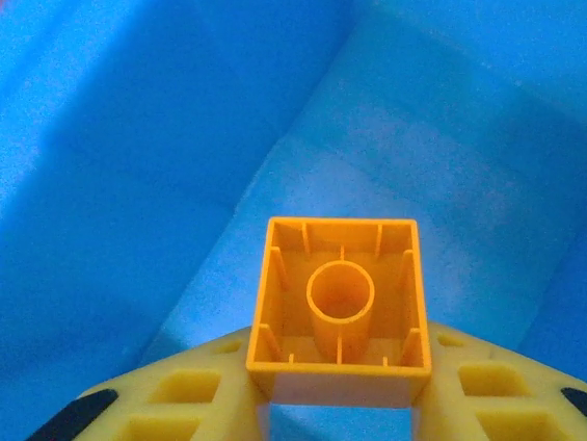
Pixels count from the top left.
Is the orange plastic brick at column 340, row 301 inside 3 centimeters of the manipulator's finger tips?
Yes

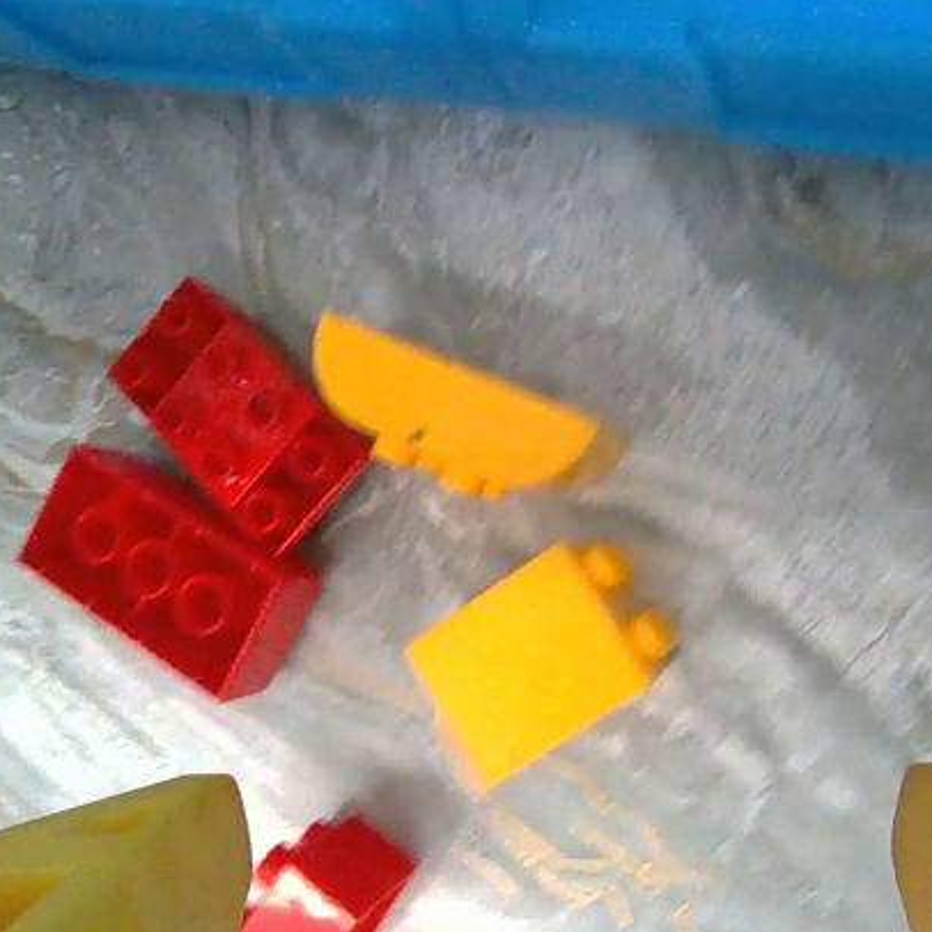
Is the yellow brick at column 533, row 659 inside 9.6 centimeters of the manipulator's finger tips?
Yes

